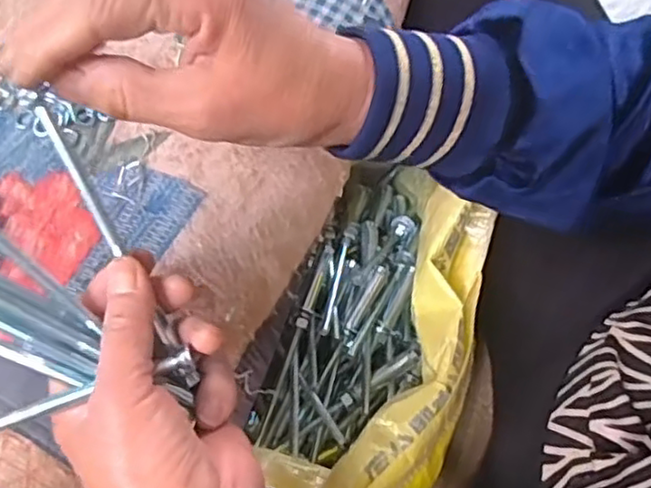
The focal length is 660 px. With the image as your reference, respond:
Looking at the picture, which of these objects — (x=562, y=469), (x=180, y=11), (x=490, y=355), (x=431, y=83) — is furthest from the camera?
(x=490, y=355)

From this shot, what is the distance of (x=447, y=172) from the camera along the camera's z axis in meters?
0.337

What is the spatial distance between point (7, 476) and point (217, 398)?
0.101 meters

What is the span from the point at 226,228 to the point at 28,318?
12.7cm

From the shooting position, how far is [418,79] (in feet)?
0.939

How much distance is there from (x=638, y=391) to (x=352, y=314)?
0.605 ft

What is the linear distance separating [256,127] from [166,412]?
0.115 metres

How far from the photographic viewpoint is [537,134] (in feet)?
0.965

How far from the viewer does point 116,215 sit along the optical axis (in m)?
0.349

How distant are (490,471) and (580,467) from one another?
0.388 feet

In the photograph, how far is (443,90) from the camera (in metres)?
0.290

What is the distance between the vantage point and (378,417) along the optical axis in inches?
13.88

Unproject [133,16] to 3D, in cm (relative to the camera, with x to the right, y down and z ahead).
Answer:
(-6.6, -7.8, 22.9)

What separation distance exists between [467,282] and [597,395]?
0.112 m

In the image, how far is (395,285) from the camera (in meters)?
0.483

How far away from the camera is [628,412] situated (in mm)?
330

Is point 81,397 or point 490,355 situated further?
point 490,355

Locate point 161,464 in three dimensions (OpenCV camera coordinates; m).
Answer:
(-0.059, 0.079, 0.228)

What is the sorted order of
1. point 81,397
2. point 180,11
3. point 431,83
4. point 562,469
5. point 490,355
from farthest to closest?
point 490,355, point 562,469, point 431,83, point 81,397, point 180,11

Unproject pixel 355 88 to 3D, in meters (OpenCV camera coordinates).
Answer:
(0.011, -0.062, 0.274)

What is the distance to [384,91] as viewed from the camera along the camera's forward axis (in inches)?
11.02

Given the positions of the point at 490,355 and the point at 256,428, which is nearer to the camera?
the point at 256,428

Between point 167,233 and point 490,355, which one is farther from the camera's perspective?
point 490,355
